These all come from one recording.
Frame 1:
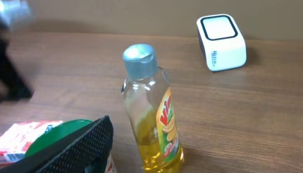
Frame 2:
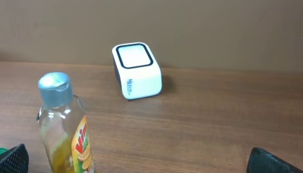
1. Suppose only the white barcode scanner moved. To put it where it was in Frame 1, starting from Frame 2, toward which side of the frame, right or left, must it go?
right
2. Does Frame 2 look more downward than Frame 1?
no
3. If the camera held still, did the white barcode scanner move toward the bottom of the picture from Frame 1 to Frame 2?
yes
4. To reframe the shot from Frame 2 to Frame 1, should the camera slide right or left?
left
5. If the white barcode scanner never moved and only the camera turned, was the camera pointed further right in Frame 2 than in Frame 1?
yes
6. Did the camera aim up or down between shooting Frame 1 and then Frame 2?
up
